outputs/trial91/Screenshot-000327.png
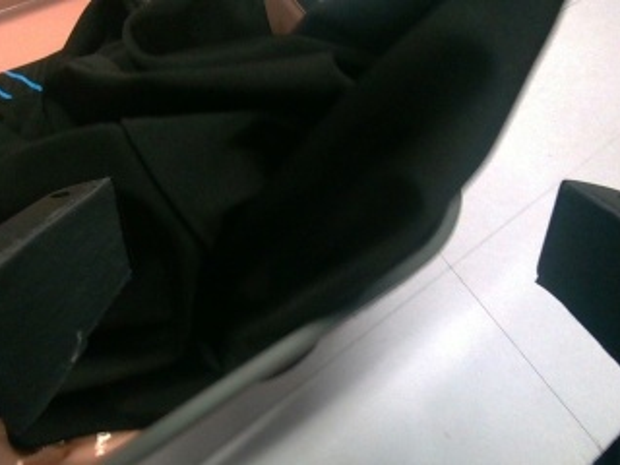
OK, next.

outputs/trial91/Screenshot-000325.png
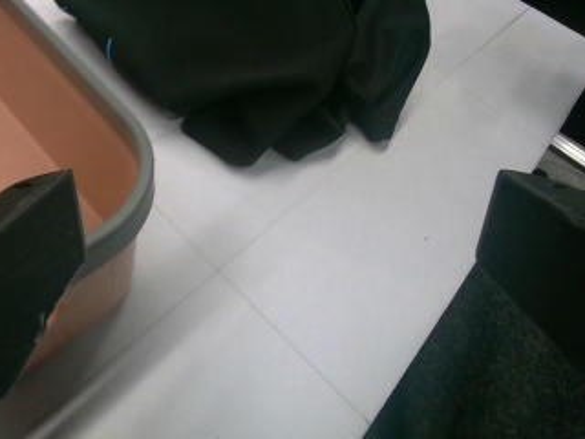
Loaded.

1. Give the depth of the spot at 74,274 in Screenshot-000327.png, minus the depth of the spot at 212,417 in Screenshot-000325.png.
-4.0 inches
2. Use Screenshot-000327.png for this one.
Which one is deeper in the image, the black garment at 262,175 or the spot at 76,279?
the black garment at 262,175
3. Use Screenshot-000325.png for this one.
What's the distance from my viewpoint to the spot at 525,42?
roughly 18.5 inches
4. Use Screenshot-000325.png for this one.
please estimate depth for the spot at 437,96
roughly 14.4 inches
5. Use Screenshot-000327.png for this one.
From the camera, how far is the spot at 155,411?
roughly 5.8 inches
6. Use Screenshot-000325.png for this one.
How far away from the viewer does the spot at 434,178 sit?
roughly 12.0 inches
